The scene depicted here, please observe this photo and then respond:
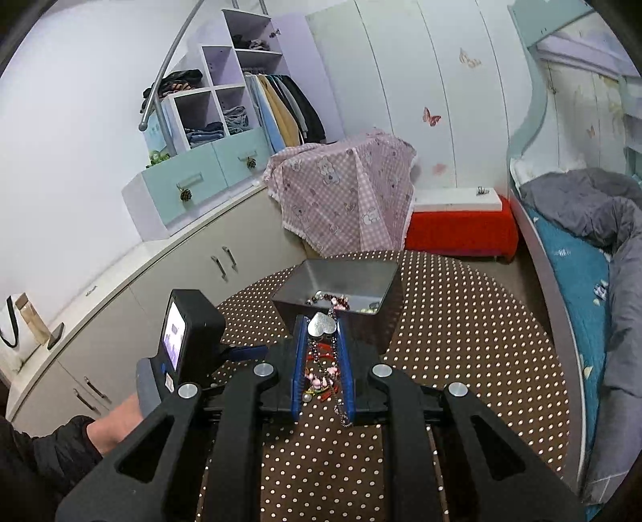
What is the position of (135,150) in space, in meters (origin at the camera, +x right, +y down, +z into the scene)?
(-0.961, -0.582, 0.929)

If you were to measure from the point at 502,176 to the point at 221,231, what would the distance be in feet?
5.491

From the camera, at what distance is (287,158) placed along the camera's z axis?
3.893ft

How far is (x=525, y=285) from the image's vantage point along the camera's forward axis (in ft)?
3.354

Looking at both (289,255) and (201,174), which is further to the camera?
(289,255)

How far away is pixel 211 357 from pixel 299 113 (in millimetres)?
1521

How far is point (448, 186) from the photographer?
1466mm

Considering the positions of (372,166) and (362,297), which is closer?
(362,297)

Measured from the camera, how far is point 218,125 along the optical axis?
987mm

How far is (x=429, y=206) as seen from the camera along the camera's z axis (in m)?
1.331

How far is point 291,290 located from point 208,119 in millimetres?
1139

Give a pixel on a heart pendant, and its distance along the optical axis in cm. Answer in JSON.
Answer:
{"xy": [321, 324], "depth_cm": 11.9}

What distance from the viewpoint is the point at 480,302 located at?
27.4cm

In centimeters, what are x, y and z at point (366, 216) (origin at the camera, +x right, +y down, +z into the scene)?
(18.9, -18.6, 99.7)

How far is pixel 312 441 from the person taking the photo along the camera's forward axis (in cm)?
19.5

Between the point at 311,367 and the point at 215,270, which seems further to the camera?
the point at 215,270

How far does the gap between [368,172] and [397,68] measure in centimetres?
88.6

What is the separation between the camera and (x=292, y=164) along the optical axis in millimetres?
1098
